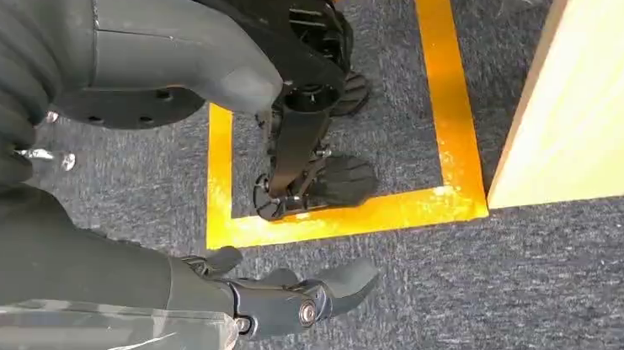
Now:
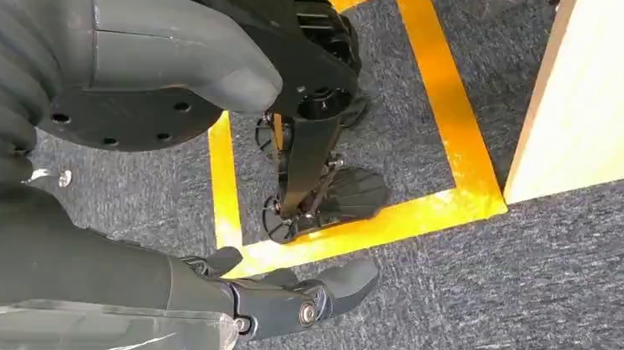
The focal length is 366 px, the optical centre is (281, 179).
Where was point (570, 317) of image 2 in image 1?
[529, 322]
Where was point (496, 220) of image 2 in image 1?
[476, 222]
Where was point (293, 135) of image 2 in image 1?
[281, 123]
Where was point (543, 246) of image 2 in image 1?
[516, 254]
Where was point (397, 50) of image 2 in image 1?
[405, 40]
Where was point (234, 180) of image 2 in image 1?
[230, 153]
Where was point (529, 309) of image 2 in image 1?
[493, 310]
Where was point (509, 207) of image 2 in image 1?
[490, 211]
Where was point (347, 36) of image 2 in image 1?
[340, 35]
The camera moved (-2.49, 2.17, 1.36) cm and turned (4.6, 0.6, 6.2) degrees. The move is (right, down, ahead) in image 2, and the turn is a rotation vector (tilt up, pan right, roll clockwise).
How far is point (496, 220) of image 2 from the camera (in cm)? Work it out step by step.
Match in image 1: (476, 222)
Lens distortion: small
With the camera's turn undone = (476, 222) rotated by (-4.6, -0.6, -6.2) degrees = (478, 230)
Disparity in x = 478 − 496 = -18 px
Pixels from centre = 478 − 281 = 197 px
Depth = (focal length × move right − pixels from centre × move ahead) / disparity = (366 × (-2.49) − 197 × 1.36) / (-18) = (-911.34 − 267.92) / (-18) = -1179.26 / (-18) = 65.5 cm
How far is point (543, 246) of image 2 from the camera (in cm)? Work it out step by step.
Match in image 1: (516, 254)
Lens distortion: small
With the camera's turn undone = (516, 254) rotated by (-4.6, -0.6, -6.2) degrees = (523, 258)
Disparity in x = 523 − 543 = -20 px
Pixels from centre = 523 − 281 = 242 px
Depth = (focal length × move right − pixels from centre × move ahead) / disparity = (366 × (-2.49) − 242 × 1.36) / (-20) = (-911.34 − 329.12) / (-20) = -1240.46 / (-20) = 62.0 cm
